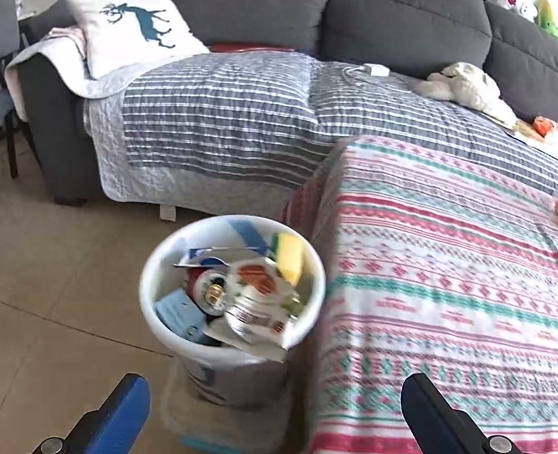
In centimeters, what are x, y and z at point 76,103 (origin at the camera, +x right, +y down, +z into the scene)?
(-47.3, -31.7, 63.2)

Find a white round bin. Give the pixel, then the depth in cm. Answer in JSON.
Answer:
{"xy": [156, 325], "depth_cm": 26.2}

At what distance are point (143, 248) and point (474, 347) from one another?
0.710m

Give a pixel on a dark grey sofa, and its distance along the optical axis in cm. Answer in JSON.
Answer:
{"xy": [394, 18], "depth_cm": 86.2}

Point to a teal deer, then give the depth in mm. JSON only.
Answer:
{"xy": [149, 20], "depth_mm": 711}

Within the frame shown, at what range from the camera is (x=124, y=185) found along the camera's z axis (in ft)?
2.445

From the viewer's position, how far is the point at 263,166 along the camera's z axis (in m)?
0.666

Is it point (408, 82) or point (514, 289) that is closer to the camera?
point (514, 289)

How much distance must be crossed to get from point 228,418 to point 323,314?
0.205 meters

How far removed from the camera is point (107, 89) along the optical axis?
0.613 m

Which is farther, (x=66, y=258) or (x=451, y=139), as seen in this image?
(x=66, y=258)

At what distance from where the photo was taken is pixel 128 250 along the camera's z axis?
73.1 centimetres

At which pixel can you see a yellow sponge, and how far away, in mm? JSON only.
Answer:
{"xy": [290, 252], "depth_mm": 325}

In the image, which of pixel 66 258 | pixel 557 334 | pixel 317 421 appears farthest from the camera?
pixel 66 258

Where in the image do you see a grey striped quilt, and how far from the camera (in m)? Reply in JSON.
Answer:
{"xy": [224, 109], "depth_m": 0.613}

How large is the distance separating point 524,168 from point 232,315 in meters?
0.684

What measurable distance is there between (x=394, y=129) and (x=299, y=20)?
599mm

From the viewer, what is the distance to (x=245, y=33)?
3.038ft

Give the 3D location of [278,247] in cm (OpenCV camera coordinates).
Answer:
(0.0, 2.0, 32.6)

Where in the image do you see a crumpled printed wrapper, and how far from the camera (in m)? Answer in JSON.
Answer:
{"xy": [256, 310], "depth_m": 0.269}

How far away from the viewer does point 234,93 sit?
0.608 metres

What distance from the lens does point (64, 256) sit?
2.295ft

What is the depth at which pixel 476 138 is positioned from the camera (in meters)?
0.579
